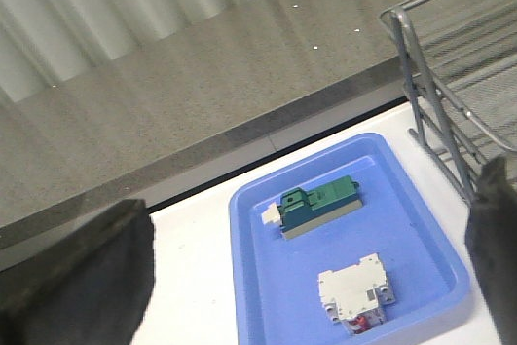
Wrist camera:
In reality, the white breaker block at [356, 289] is 0.07 m wide.
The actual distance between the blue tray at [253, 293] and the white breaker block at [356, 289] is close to 0.14 m.
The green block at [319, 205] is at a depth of 0.63 m.
